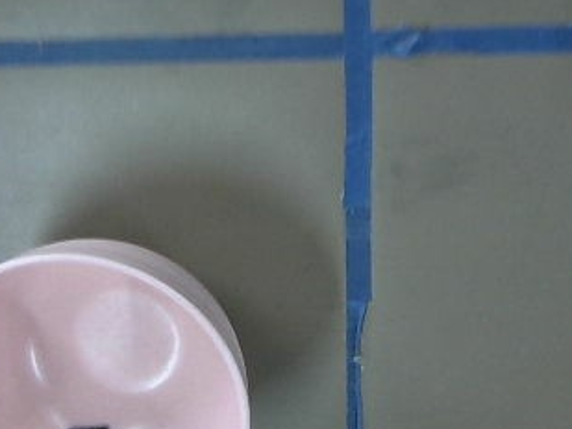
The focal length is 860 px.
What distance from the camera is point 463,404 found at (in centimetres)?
35.3

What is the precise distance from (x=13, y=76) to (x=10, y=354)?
10.8 cm

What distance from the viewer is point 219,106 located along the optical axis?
1.048 feet

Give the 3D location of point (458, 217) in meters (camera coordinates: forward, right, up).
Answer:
(0.325, 0.065, -0.001)

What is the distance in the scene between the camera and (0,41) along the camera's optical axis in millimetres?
319

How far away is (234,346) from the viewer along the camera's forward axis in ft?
1.018

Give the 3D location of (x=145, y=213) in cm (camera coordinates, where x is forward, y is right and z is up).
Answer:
(34.0, -5.5, 0.1)

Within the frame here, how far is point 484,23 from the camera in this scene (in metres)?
0.298

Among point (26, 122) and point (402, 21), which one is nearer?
point (402, 21)

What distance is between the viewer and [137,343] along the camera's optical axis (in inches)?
13.83

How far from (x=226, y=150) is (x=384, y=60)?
0.225 ft

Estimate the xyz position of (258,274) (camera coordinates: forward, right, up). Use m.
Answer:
(0.343, -0.011, -0.023)

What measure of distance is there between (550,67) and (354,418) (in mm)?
163

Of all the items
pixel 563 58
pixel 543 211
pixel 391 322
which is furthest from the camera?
pixel 391 322

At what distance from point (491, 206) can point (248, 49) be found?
4.24 inches

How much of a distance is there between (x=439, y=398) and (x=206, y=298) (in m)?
0.105

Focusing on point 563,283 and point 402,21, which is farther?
point 563,283

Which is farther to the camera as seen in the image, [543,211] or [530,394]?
[530,394]

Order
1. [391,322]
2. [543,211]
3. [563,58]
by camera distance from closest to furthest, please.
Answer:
[563,58] < [543,211] < [391,322]

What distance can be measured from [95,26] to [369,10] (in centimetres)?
10.1

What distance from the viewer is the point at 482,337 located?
34.2 cm

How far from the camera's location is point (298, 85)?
0.314 meters

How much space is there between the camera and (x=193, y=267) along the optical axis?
346 mm
